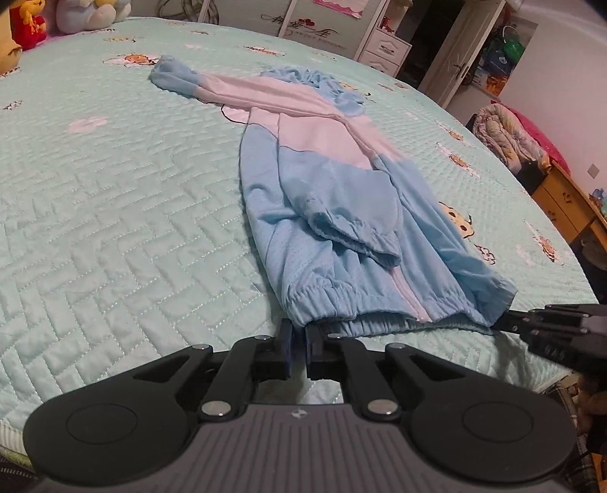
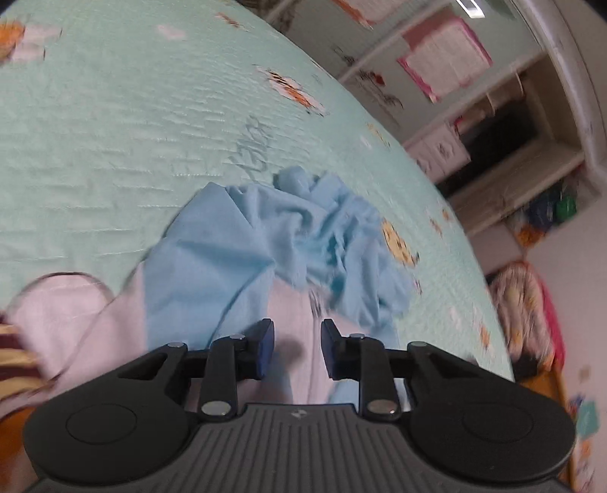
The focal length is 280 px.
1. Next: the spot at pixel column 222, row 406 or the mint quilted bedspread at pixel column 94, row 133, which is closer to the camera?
The spot at pixel column 222, row 406
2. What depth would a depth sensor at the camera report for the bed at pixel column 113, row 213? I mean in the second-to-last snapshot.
Roughly 16.6 cm
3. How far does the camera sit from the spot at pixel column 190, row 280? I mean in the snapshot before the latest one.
Roughly 15.6 cm
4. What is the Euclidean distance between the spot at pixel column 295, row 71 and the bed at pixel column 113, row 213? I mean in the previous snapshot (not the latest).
Roughly 51.7 cm
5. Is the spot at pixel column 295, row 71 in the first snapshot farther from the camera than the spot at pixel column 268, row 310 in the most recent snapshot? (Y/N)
Y
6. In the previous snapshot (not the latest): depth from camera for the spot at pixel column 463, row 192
Roughly 43.9 cm
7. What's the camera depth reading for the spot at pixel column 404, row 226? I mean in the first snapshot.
Roughly 25.2 cm
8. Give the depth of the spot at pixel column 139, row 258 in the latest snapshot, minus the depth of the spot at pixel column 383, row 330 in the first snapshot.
-4.0 cm
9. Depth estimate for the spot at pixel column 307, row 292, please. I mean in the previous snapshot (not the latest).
Roughly 15.1 cm
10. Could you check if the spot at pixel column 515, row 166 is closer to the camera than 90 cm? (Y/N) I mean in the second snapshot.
N
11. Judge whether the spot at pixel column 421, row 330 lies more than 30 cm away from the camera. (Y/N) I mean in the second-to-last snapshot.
N
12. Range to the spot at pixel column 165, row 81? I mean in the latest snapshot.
Roughly 21.3 cm
